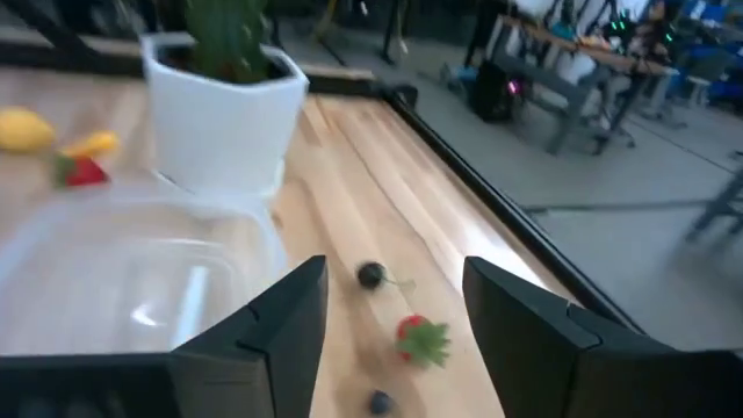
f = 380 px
- Is the strawberry or the berry the nearer one?
- the strawberry
- Tell me if the strawberry would slide into a 1 inch opening without touching the sides.
- no
